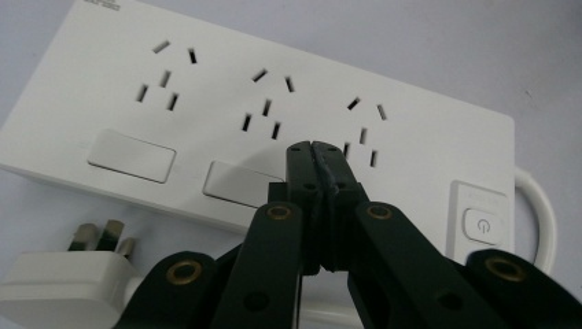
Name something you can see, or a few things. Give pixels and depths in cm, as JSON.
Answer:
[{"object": "power button", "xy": [482, 224], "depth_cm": 12.8}, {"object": "white plug", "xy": [65, 278], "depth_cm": 9.0}, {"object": "strip", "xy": [206, 103], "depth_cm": 12.4}]

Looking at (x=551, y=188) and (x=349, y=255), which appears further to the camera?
(x=551, y=188)

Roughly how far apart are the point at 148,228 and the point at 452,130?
14.6 centimetres

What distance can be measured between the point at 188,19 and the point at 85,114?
0.196 ft

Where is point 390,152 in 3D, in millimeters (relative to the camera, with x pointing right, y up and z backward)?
(44, 5, -131)

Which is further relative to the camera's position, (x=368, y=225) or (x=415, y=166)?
(x=415, y=166)

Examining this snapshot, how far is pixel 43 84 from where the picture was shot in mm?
116

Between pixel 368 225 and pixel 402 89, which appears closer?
pixel 368 225

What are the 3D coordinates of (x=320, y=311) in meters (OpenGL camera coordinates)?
(0.011, -0.054, -0.109)

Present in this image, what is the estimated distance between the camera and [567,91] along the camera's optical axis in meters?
0.193

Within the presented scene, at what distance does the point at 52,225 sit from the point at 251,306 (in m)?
0.121

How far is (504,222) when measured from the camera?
13.0 centimetres

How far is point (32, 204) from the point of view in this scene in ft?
0.414

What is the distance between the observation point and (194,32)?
0.132 metres

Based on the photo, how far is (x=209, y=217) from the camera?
11.3cm

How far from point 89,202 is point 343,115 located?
11.8 cm

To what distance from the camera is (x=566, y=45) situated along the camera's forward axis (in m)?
0.204

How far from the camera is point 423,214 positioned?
0.126 m
